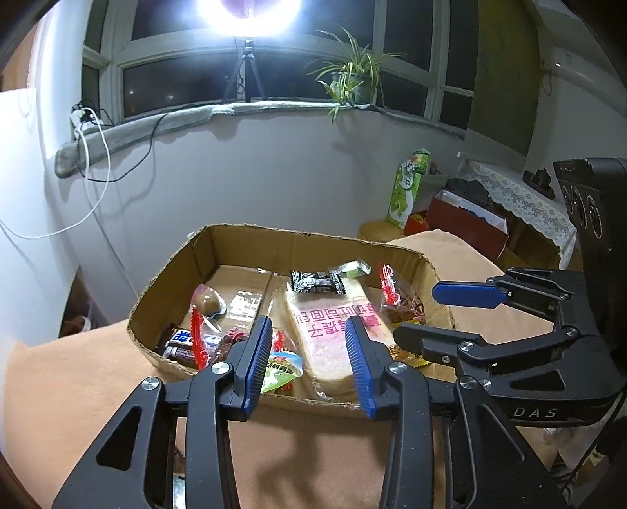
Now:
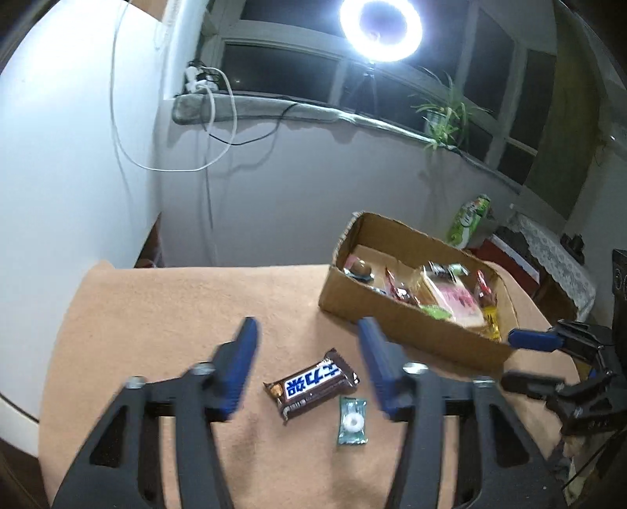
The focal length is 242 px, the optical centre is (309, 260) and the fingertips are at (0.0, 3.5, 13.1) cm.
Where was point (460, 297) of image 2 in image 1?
[349, 317]
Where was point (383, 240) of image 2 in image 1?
[242, 253]
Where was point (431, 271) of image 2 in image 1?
[294, 290]
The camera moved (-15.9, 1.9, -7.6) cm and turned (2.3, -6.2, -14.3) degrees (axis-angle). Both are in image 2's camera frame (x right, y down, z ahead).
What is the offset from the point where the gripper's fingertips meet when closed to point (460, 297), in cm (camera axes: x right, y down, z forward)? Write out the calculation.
In image 1: (349, 317)
Lens distortion: too large to triangulate
Estimated depth ≈ 27.0 cm
Right of the camera ≈ 19.8 cm
Down from the camera ≈ 4.9 cm
From the fingertips = (right, down, depth) − fingertips = (19.8, 4.9, 27.0) − (0.0, 3.5, 13.1) = (19.8, 1.4, 13.9) cm
Between the fingers? no
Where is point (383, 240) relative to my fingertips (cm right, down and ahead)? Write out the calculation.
In image 1: (242, 253)
Lens distortion: small
With the camera's turn undone = (242, 253) rotated by (-2.3, 6.2, 14.3) degrees = (272, 250)
Disparity in x = 272 − 383 = -111 px
Pixels from centre = 272 − 309 = -37 px
Depth = (focal length × move right − pixels from centre × move ahead) / disparity = (242 × (-15.9) − (-37) × (-7.6)) / (-111) = (-3847.8 − 281.2) / (-111) = -4129 / (-111) = 37.2 cm
Right of the camera ≈ 11.9 cm
Down from the camera ≈ -3.1 cm
From the fingertips = (right, down, depth) − fingertips = (11.9, -3.1, 37.2) − (0.0, 3.5, 13.1) = (11.9, -6.6, 24.1) cm
Between the fingers? no
